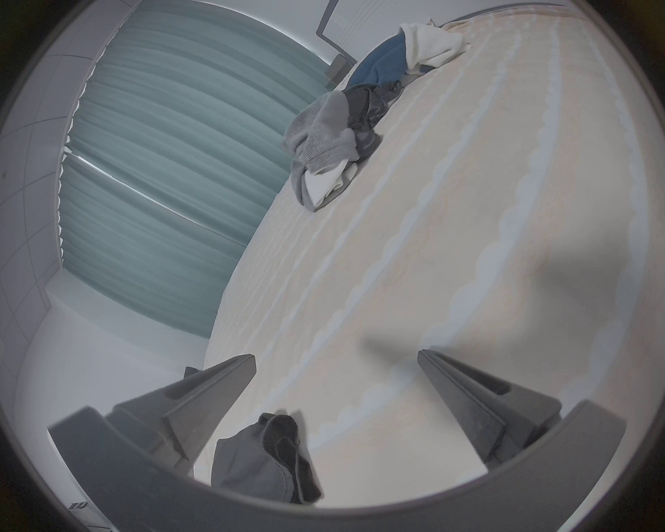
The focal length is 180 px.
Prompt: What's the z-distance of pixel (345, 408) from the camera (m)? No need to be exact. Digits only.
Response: 0.11

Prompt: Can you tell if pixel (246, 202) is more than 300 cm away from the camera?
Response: Nope

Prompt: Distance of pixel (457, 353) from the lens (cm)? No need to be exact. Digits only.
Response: 8

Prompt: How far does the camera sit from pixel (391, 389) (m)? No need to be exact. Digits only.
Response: 0.10

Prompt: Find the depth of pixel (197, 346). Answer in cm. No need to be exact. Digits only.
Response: 195

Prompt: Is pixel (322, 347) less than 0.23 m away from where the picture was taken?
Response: Yep

